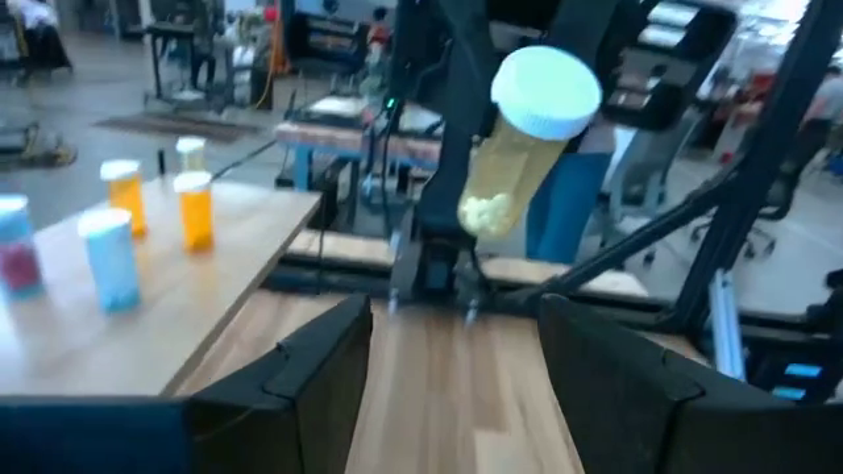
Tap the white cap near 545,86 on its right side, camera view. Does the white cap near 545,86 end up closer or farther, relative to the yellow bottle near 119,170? closer
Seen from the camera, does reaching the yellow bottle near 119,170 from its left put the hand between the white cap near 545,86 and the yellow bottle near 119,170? no
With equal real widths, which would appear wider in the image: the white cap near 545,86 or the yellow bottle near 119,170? the white cap
